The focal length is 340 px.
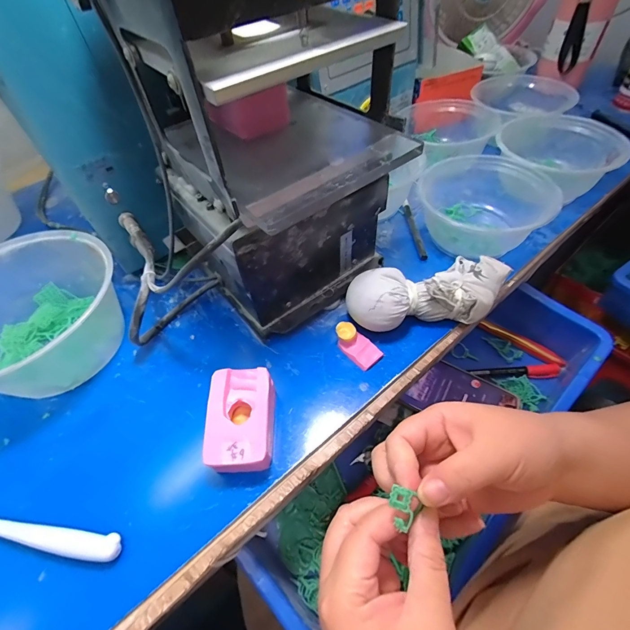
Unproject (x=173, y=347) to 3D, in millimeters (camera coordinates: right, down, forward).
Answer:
(-138, 32, 332)

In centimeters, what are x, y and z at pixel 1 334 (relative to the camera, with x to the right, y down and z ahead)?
(-31.0, 1.9, 33.5)

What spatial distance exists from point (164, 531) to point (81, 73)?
0.343 meters

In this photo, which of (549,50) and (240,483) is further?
(549,50)

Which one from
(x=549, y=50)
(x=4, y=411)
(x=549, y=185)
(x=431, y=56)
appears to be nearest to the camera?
(x=4, y=411)

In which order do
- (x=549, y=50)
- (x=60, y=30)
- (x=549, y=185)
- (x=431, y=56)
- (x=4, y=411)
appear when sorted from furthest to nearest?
(x=549, y=50)
(x=431, y=56)
(x=549, y=185)
(x=4, y=411)
(x=60, y=30)

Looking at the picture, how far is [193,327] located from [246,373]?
108 millimetres

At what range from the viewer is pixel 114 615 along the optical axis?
21.3cm

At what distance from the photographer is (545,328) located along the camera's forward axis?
44.0cm

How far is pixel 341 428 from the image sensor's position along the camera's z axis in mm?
276

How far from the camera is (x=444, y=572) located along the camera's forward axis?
0.171 metres

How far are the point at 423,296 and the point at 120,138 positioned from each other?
300 millimetres

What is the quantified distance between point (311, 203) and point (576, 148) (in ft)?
1.395

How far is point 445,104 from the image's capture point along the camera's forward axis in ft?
1.581

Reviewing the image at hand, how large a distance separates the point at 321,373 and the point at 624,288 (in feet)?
1.553

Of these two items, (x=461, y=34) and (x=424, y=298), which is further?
(x=461, y=34)

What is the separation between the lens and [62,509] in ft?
0.806

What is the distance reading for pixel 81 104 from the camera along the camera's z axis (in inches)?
10.51

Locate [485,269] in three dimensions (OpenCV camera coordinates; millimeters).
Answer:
(158, -42, 313)

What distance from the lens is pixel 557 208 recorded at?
317mm

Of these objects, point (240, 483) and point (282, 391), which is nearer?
point (240, 483)

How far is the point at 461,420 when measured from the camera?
213 mm

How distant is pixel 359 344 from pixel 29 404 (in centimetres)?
30.4
